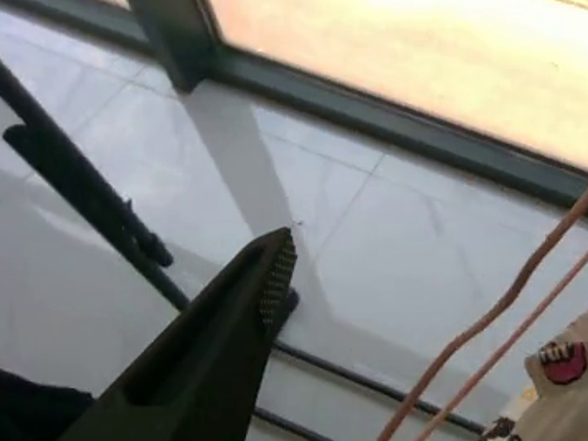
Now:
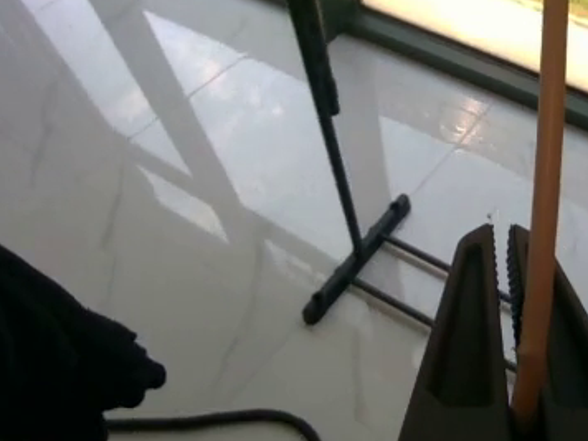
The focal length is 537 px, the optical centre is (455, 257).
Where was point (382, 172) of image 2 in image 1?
hidden
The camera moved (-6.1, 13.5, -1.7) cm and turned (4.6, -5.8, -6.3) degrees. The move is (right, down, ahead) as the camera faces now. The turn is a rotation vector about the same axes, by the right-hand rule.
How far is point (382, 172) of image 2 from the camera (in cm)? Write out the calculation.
In image 1: hidden, so can't triangulate
Depth by eye ≈ 150.7 cm
